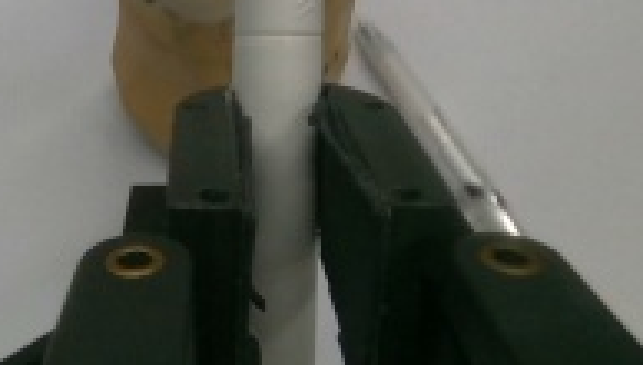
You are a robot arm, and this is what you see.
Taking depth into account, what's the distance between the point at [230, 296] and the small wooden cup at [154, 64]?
5.9 in.
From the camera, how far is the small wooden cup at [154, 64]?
8.5 in.
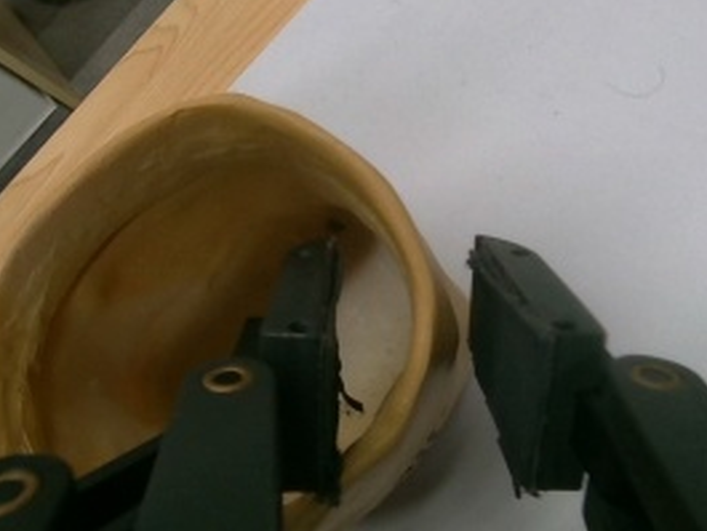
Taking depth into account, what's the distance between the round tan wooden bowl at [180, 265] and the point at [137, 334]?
0.8 in.
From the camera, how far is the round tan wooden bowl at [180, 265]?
5.8 in.
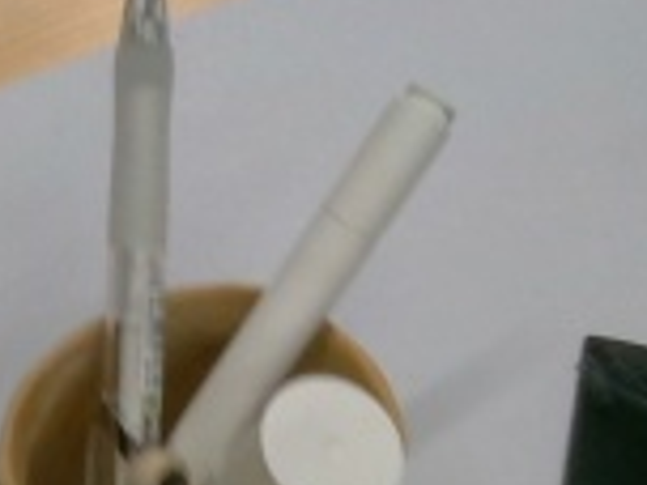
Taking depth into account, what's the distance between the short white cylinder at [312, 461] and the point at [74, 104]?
8.8 in.
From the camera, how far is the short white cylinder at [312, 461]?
5.8 in.
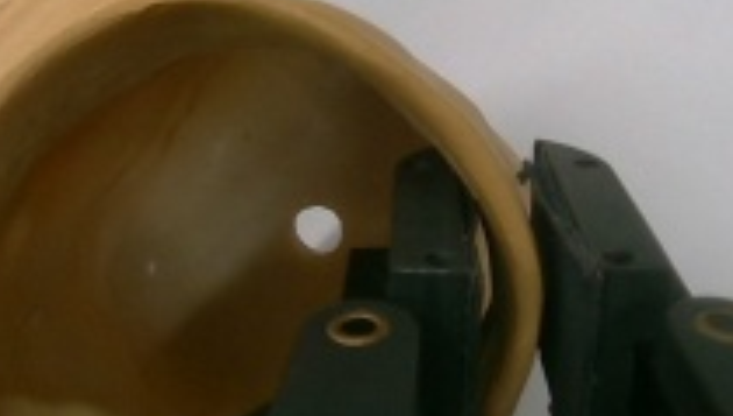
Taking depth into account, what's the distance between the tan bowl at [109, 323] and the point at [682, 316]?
5.2 in.
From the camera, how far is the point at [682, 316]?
2.8 in.
